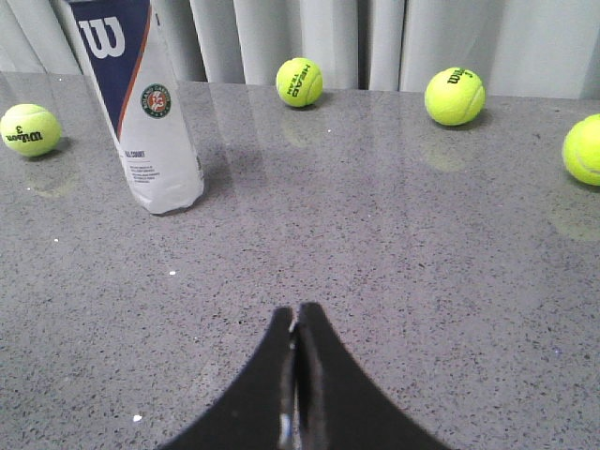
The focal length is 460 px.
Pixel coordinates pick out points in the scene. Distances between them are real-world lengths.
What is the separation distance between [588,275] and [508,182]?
13.6cm

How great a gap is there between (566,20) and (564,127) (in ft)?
0.444

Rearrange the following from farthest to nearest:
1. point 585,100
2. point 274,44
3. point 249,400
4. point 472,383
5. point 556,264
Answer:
point 274,44 > point 585,100 > point 556,264 > point 472,383 > point 249,400

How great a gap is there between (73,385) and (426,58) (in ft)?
1.875

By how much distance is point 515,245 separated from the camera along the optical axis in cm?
38.9

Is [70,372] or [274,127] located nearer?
[70,372]

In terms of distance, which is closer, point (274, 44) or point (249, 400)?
point (249, 400)

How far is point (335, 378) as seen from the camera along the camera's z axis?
0.079m

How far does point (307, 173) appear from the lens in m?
0.519

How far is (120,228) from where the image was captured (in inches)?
18.47

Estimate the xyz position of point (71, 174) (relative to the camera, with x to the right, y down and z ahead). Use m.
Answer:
(-0.279, -0.049, 0.575)

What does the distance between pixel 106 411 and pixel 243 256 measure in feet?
0.531

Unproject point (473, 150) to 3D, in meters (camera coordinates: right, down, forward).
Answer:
(0.199, -0.072, 0.523)

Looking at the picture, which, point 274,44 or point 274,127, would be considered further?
point 274,44

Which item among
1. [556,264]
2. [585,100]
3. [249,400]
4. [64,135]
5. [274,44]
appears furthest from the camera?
[274,44]

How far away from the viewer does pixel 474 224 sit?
41.6cm

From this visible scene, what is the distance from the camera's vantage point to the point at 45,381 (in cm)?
32.5

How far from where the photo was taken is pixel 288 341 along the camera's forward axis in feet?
0.304

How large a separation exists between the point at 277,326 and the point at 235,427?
0.035 m

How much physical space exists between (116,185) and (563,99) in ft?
1.865

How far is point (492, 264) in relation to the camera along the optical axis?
0.372 m

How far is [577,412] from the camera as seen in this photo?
10.56 inches

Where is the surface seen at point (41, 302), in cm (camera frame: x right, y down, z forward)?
(-21.5, 7.4, 39.2)
